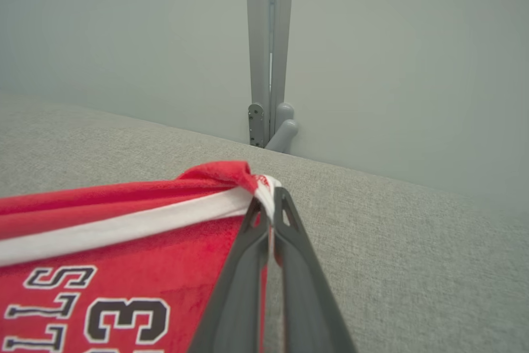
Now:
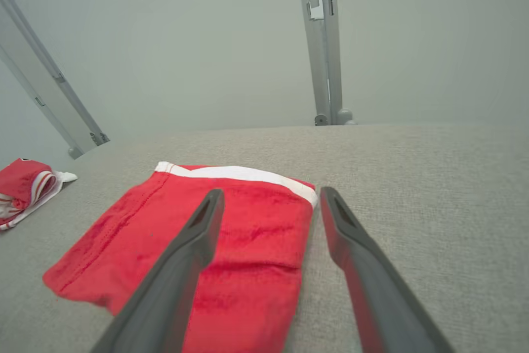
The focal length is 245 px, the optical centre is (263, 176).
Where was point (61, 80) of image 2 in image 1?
out of view
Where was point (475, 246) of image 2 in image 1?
out of view
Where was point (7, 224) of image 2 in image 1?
out of view
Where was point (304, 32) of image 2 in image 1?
out of view
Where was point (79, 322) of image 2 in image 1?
out of view
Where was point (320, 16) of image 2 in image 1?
out of view
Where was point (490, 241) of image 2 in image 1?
out of view
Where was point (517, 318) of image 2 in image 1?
out of view
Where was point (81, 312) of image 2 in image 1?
out of view
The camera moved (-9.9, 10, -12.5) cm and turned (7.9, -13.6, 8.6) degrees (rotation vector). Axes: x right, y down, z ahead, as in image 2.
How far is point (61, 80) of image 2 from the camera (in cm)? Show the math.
In image 1: out of view, so can't triangulate
Depth by eye ≈ 94.7 cm
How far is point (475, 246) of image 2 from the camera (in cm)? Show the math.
In image 1: out of view, so can't triangulate
Depth by eye ≈ 17.0 cm
